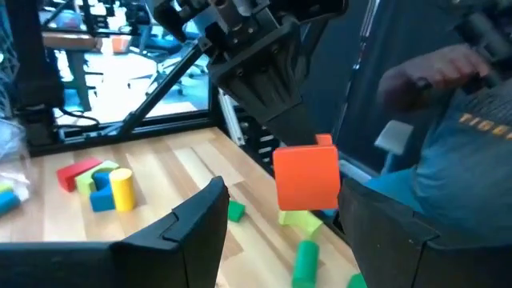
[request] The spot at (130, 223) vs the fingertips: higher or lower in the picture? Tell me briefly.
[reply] The spot at (130, 223) is lower in the picture.
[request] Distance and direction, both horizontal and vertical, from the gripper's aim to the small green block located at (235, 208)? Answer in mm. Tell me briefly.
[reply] Roughly 47 millimeters left and 175 millimeters down.
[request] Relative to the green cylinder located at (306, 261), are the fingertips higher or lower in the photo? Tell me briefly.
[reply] The fingertips are higher in the photo.
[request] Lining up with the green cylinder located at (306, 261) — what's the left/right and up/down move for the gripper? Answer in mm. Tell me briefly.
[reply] Approximately 50 millimeters right and 192 millimeters down.
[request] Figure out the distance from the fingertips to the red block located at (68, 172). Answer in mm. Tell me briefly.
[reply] Around 433 millimeters to the red block located at (68, 172).
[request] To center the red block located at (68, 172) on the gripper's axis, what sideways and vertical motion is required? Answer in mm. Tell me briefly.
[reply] Go 314 millimeters left and 123 millimeters down.
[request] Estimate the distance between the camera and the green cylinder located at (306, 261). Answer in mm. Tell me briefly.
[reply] Estimated at 327 millimeters.
